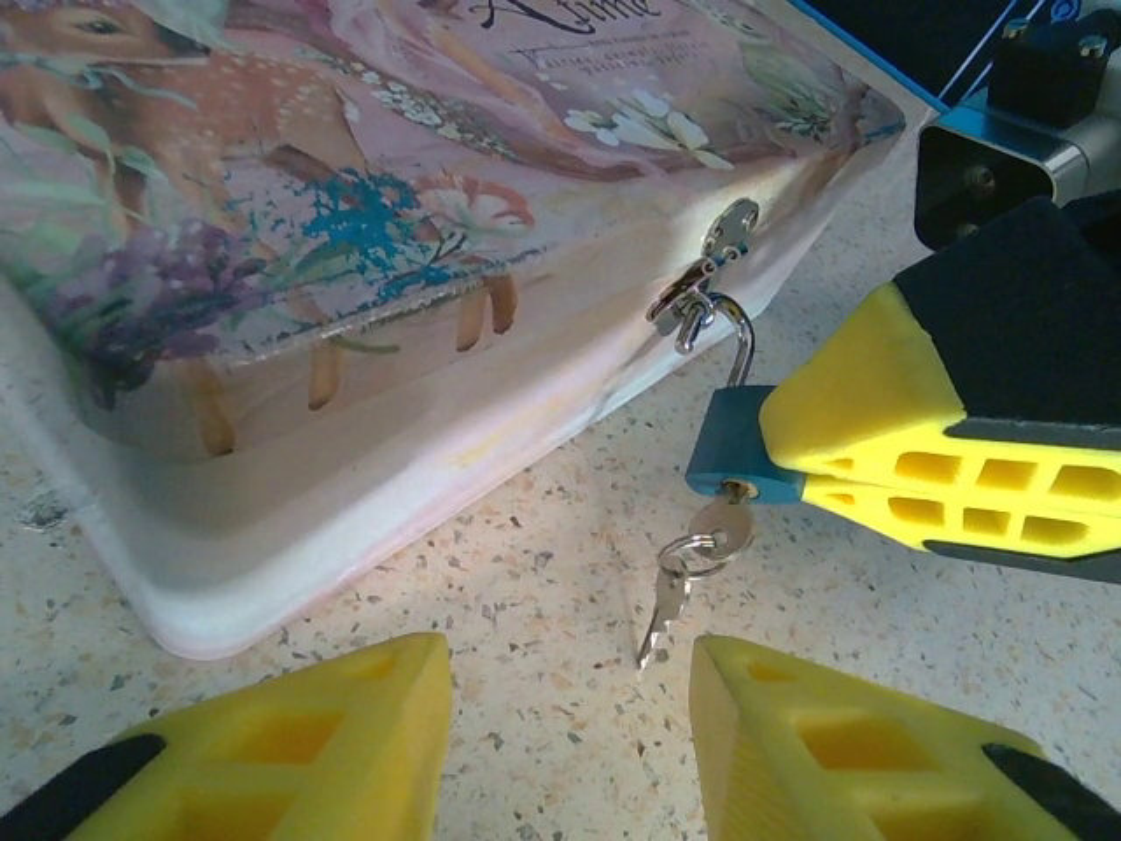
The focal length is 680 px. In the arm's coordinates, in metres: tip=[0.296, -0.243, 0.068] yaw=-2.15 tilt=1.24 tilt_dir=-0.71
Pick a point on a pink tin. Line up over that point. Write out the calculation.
Pink tin: pixel (352, 246)
Going straight down, the gripper lands at: (469, 780)
Offset right in the picture ≈ -0.041 m
Offset up in the picture ≈ 0.039 m
Picture right, in the arm's axes = (cos(yaw), sin(yaw)) = (cos(-2.15), sin(-2.15)) = (-0.547, -0.837)
Picture up, in the arm's axes = (-sin(yaw), cos(yaw)) = (0.837, -0.547)
Move = offset right * picture right + offset up * picture up = -0.041 * (-0.547, -0.837) + 0.039 * (0.837, -0.547) = (0.055, 0.013) m
Goal = tip + move = (0.296, -0.243) + (0.055, 0.013) = (0.351, -0.230) m
Length of the move = sqrt(0.055^2 + 0.013^2) = 0.057 m
Lined up already (within 0.02 m)? 0.057 >= 0.02, so no
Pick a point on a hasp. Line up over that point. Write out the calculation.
Hasp: pixel (710, 261)
Going straight down, the gripper lands at: (469, 780)
Offset right in the picture ≈ 0.033 m
Offset up in the picture ≈ 0.100 m
Picture right, in the arm's axes = (cos(yaw), sin(yaw)) = (cos(-2.15), sin(-2.15)) = (-0.547, -0.837)
Picture up, in the arm's axes = (-sin(yaw), cos(yaw)) = (0.837, -0.547)
Move = offset right * picture right + offset up * picture up = 0.033 * (-0.547, -0.837) + 0.100 * (0.837, -0.547) = (0.066, -0.082) m
Goal = tip + move = (0.296, -0.243) + (0.066, -0.082) = (0.362, -0.325) m
Length of the move = sqrt(0.066^2 + (-0.082)^2) = 0.105 m
Lined up already (within 0.02 m)? 0.105 >= 0.02, so no
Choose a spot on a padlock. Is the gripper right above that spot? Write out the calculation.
Padlock: pixel (736, 459)
Going straight down, the gripper lands at: (469, 780)
Offset right in the picture ≈ 0.039 m
Offset up in the picture ≈ 0.053 m
Picture right, in the arm's axes = (cos(yaw), sin(yaw)) = (cos(-2.15), sin(-2.15)) = (-0.547, -0.837)
Picture up, in the arm's axes = (-sin(yaw), cos(yaw)) = (0.837, -0.547)
Move = offset right * picture right + offset up * picture up = 0.039 * (-0.547, -0.837) + 0.053 * (0.837, -0.547) = (0.023, -0.062) m
Goal = tip + move = (0.296, -0.243) + (0.023, -0.062) = (0.319, -0.305) m
Length of the move = sqrt(0.023^2 + (-0.062)^2) = 0.066 m
Lined up (within 0.02 m)? 0.066 >= 0.02, so no
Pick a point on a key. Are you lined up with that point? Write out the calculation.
Key: pixel (717, 526)
Going straight down, the gripper lands at: (469, 780)
Offset right in the picture ≈ 0.039 m
Offset up in the picture ≈ 0.043 m
Picture right, in the arm's axes = (cos(yaw), sin(yaw)) = (cos(-2.15), sin(-2.15)) = (-0.547, -0.837)
Picture up, in the arm's axes = (-sin(yaw), cos(yaw)) = (0.837, -0.547)
Move = offset right * picture right + offset up * picture up = 0.039 * (-0.547, -0.837) + 0.043 * (0.837, -0.547) = (0.015, -0.056) m
Goal = tip + move = (0.296, -0.243) + (0.015, -0.056) = (0.311, -0.299) m
Length of the move = sqrt(0.015^2 + (-0.056)^2) = 0.058 m
Lined up (within 0.02 m)? 0.058 >= 0.02, so no
